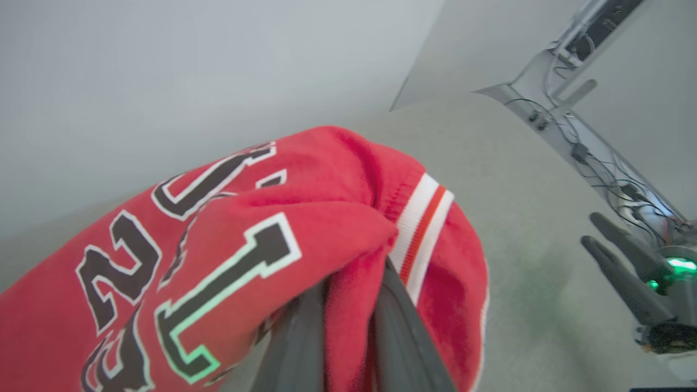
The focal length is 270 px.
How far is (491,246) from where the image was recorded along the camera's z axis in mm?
385

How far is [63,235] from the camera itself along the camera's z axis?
24.4 centimetres

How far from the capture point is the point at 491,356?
0.293m
